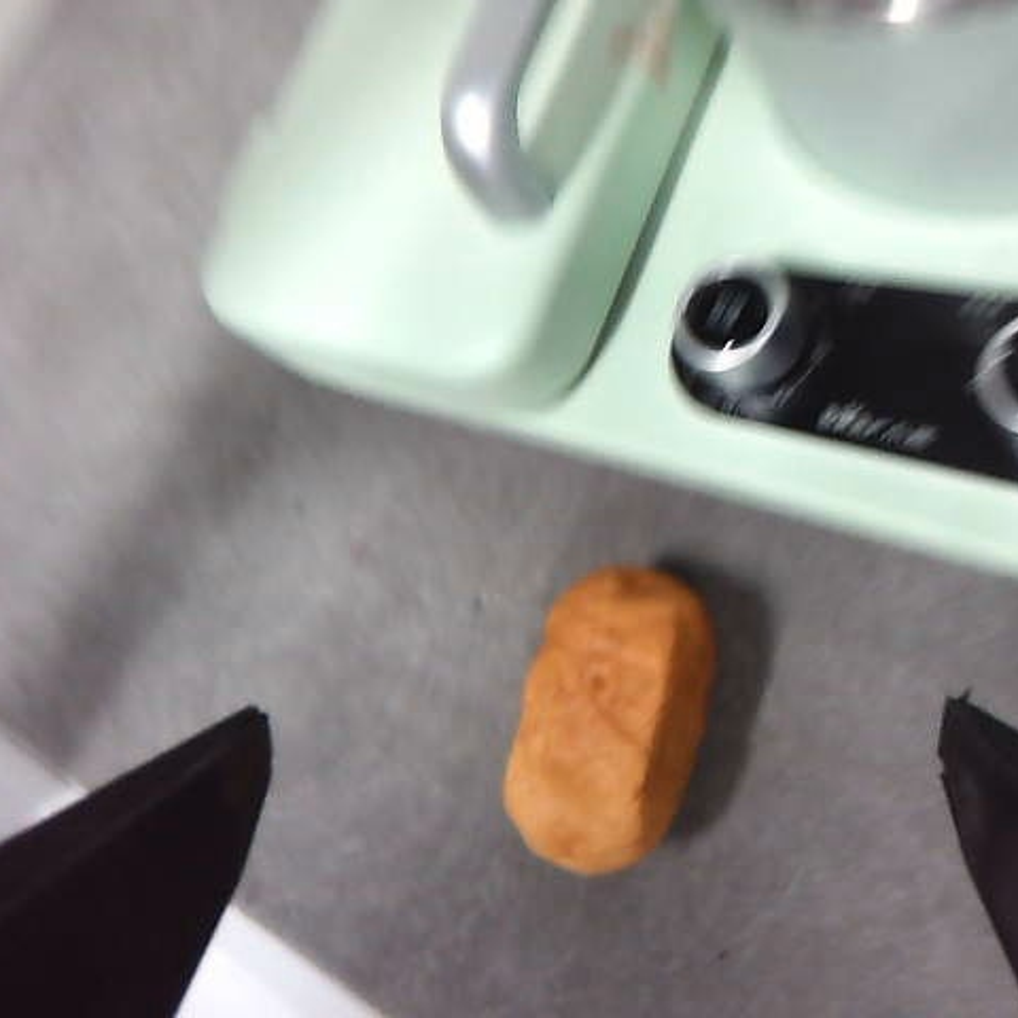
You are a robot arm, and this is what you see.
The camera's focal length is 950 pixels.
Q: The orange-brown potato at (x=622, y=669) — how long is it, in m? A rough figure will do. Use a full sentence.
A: Based on the photo, the length of the orange-brown potato at (x=622, y=669) is estimated at 0.09 m.
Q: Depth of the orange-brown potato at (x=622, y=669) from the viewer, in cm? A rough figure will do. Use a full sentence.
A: From the viewpoint of this photo, the orange-brown potato at (x=622, y=669) is 28 cm away.
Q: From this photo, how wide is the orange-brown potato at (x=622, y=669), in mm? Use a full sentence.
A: In reality, the orange-brown potato at (x=622, y=669) is 55 mm wide.
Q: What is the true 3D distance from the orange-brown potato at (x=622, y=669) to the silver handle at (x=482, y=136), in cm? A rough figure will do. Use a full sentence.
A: In the real scene, the orange-brown potato at (x=622, y=669) and the silver handle at (x=482, y=136) are separated by 16 cm, point to point.
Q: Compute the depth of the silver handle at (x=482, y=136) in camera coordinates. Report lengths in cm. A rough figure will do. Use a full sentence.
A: In camera coordinates, the silver handle at (x=482, y=136) has a depth of 27 cm.
